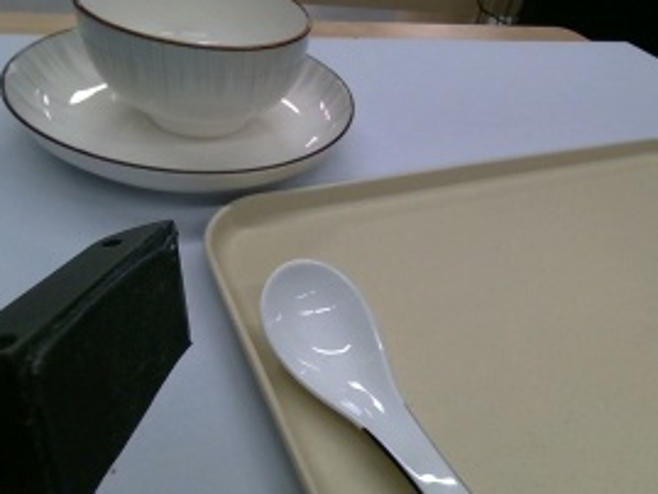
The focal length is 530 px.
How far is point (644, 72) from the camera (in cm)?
59.3
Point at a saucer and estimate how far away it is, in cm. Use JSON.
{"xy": [99, 133], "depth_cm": 28.0}
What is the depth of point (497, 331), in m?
0.235
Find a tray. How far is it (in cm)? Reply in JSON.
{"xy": [529, 262], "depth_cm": 27.8}
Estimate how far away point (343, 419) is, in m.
0.185
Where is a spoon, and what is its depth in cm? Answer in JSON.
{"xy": [316, 321], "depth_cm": 20.5}
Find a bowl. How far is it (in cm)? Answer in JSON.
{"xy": [192, 20], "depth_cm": 31.6}
